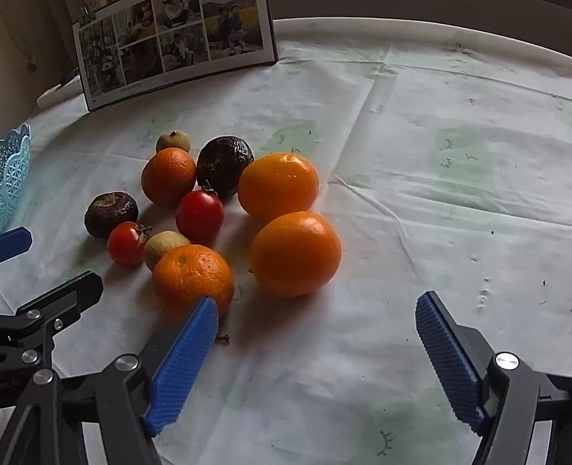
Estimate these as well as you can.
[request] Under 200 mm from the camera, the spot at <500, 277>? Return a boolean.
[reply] true
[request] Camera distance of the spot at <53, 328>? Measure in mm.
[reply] Estimated at 111 mm.
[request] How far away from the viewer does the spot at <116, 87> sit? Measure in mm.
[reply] 367 mm.
